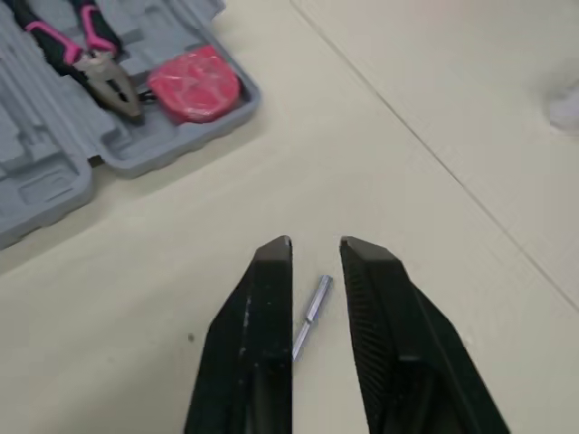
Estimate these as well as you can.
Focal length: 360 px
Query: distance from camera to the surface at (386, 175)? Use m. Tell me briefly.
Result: Relative to the camera, the surface at (386, 175) sits at a depth of 0.279 metres.
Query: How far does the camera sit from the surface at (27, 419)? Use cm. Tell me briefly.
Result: The estimated depth of the surface at (27, 419) from the camera is 17.4 centimetres.
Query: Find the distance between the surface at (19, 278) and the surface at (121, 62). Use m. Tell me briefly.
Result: The distance separating the surface at (19, 278) and the surface at (121, 62) is roughly 0.155 metres.
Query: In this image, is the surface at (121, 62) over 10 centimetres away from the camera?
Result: yep
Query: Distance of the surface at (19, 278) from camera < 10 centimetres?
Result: nope
